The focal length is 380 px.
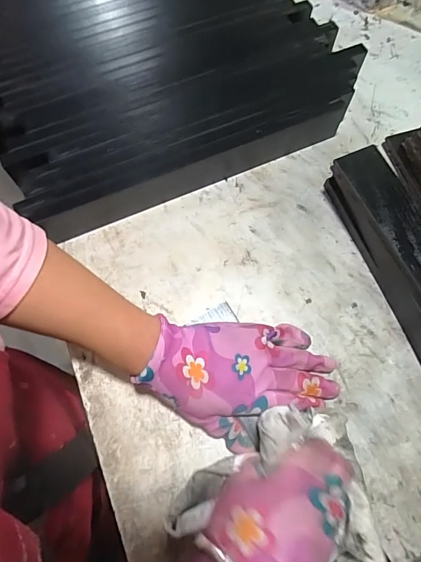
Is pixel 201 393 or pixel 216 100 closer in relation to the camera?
pixel 201 393

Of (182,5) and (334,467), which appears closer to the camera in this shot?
(334,467)

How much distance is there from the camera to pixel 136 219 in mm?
440

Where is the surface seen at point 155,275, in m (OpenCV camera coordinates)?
(-0.059, -0.007, 0.419)

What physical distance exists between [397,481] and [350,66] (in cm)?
45.6

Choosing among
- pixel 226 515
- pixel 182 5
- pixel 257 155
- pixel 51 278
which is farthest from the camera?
pixel 182 5

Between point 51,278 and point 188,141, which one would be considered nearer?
point 51,278

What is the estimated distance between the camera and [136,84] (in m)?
0.46

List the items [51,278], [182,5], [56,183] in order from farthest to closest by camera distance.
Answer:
[182,5] → [56,183] → [51,278]

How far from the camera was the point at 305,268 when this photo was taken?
1.380ft

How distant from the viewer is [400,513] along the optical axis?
34.3 centimetres

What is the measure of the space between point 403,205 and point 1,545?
0.39 m

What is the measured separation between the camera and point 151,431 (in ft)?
1.20

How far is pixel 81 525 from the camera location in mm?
297

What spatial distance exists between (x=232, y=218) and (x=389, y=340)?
21.5 cm

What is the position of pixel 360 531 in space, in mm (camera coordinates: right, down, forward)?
(113, 187, 288)

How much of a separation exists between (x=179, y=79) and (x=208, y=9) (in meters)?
0.17

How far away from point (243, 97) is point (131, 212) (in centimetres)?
18.5

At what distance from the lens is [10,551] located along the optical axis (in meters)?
0.17

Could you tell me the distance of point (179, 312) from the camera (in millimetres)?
404

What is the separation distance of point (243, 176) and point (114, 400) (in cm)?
29.0

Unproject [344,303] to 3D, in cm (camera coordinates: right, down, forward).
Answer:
(14.4, 2.3, 40.7)

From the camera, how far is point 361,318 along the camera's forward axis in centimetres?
40.1
